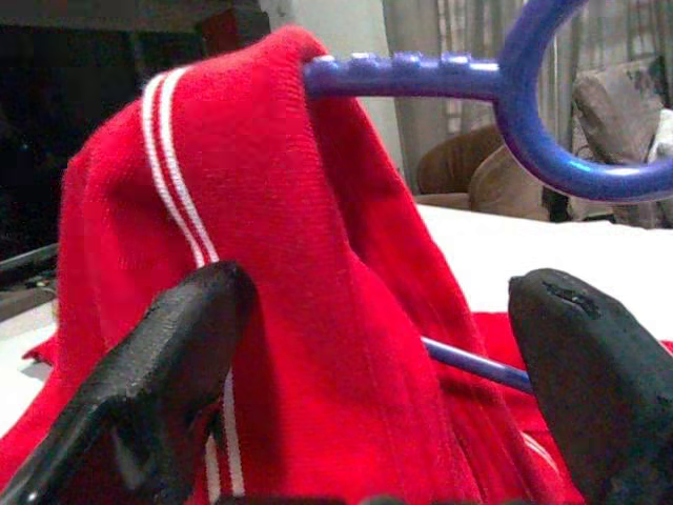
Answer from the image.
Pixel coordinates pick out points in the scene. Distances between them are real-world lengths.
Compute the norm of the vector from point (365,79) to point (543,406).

2.9 inches.

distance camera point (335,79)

3.2 inches.

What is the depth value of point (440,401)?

4.0 inches.

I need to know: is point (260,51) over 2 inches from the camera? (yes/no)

Yes.

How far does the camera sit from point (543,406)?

3.4 inches.

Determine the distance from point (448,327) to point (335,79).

3.1 inches.

